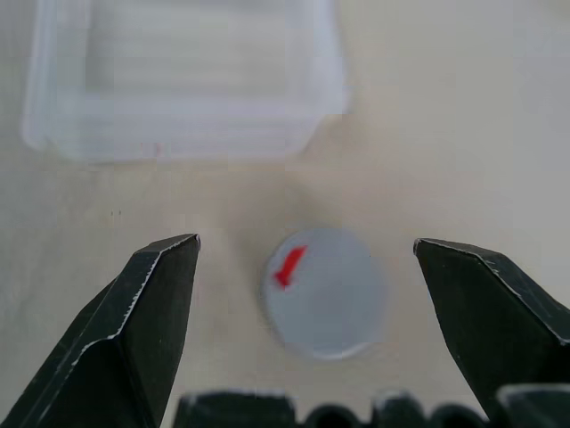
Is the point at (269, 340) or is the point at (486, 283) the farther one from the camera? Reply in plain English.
That would be the point at (269, 340).

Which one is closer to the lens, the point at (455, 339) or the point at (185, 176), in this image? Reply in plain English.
The point at (455, 339), by the look of it.

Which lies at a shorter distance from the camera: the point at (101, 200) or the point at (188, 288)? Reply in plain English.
The point at (188, 288).

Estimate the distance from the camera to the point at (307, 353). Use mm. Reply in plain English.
Roughly 145mm from the viewpoint.

